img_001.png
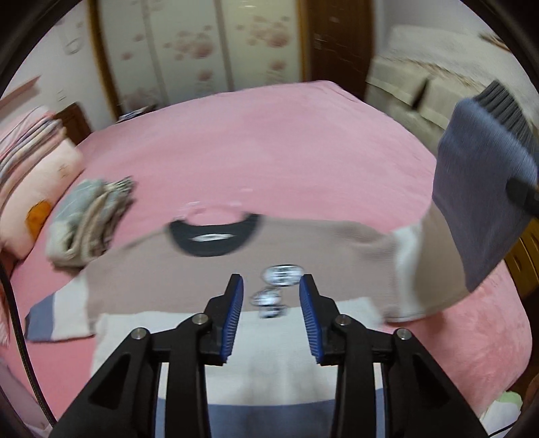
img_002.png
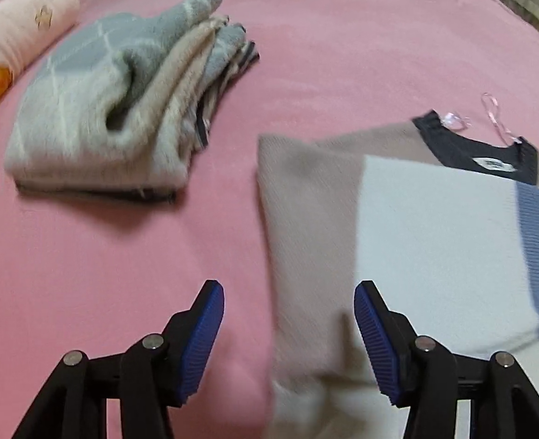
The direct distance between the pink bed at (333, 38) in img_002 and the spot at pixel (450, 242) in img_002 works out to 316 mm.
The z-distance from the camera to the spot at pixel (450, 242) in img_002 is 162 mm.
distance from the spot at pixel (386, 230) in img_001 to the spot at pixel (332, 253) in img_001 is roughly 109 mm
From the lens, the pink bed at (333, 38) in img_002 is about 332 mm away.
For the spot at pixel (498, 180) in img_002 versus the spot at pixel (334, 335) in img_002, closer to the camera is the spot at pixel (334, 335) in img_002.
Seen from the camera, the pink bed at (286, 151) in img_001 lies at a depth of 492 mm.
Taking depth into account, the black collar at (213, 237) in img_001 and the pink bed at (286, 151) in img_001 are 295 mm apart.
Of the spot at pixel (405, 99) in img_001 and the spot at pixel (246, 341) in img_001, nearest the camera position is the spot at pixel (246, 341) in img_001.
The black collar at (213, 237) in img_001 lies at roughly 329 mm from the camera.
